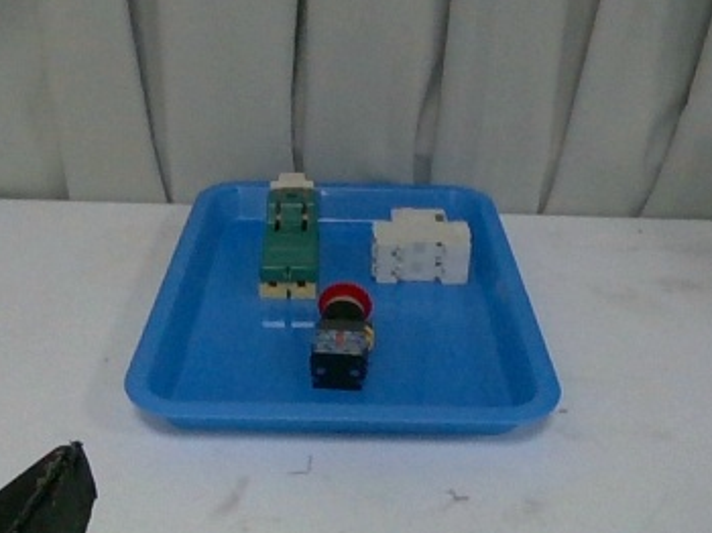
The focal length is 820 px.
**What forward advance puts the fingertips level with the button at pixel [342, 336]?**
Close to 359mm.

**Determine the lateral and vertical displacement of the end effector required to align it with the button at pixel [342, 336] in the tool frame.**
The gripper should go 4mm left and 222mm down.

